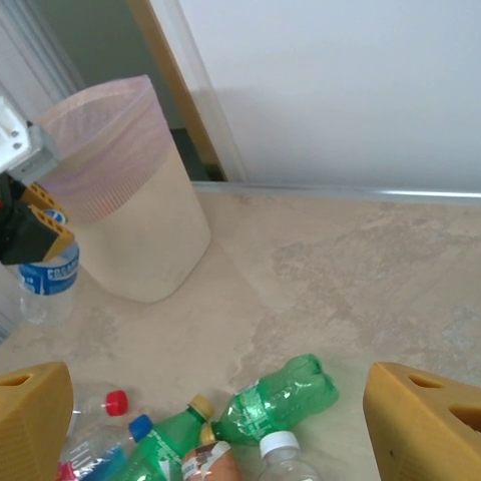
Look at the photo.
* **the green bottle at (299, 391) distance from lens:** 416 millimeters
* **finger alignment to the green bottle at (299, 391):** 85 millimeters to the right, 260 millimeters down
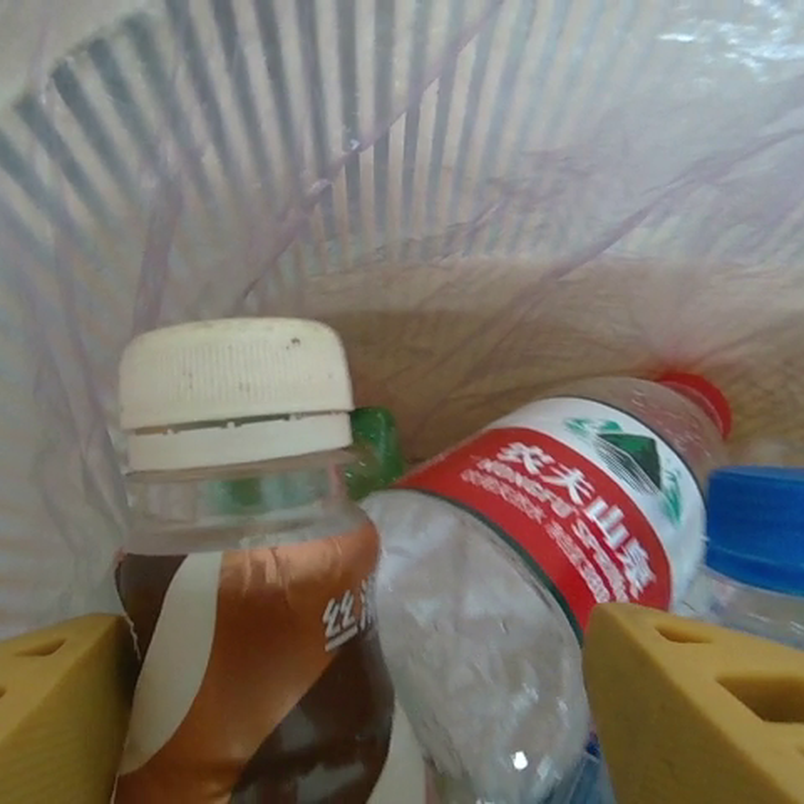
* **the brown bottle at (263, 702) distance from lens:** 74 millimeters
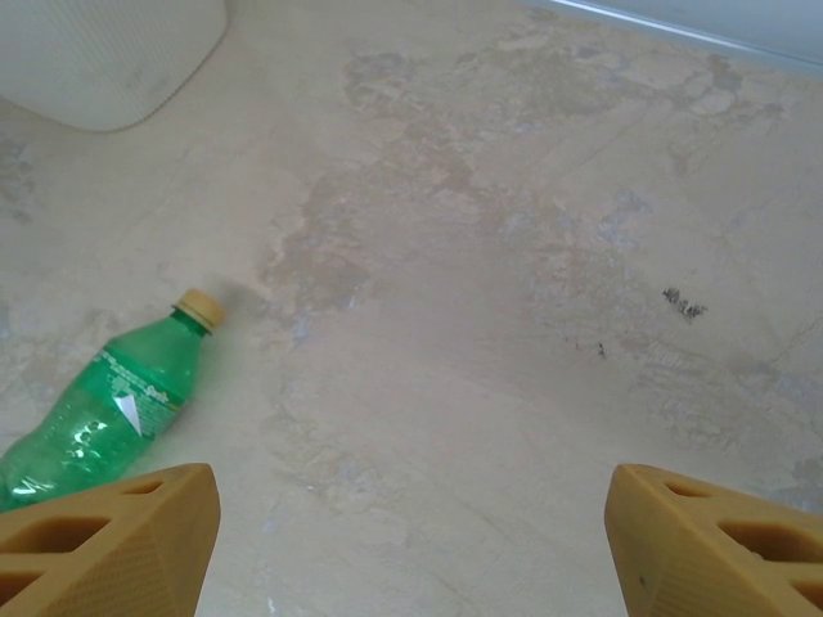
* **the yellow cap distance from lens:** 333 millimeters
